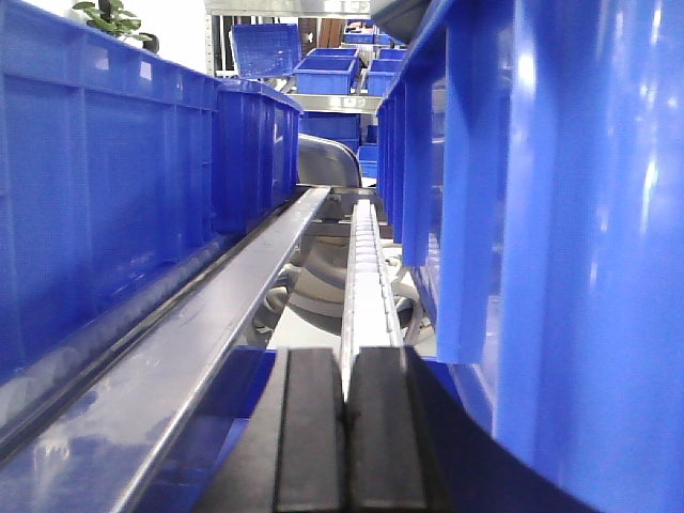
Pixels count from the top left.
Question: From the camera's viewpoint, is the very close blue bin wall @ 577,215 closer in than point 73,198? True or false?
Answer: True

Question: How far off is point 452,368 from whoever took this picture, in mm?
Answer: I'd estimate 279mm.

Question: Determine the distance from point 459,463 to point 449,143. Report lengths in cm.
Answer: I get 18.3cm.

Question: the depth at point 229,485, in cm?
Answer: Roughly 7.2cm from the viewpoint.

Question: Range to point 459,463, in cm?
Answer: I'd estimate 7.2cm.

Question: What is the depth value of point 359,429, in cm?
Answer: 8.3cm, roughly.

